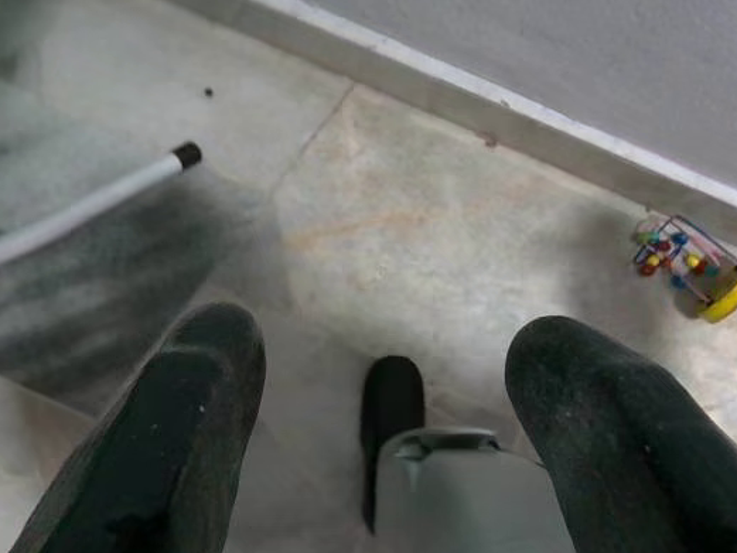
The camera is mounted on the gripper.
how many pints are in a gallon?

eight pints

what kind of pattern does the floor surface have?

it has a mottled, marble-like look with some faint orange-brown streaks.

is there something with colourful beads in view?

yes, there's a bead toy with bent wires over on the right.

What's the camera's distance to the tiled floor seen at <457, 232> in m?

0.680

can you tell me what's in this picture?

a gripper's dark fingers point down at a pale tiled floor by a wall, with a colourful bead toy on the right and a white tube with a black tip on the left.

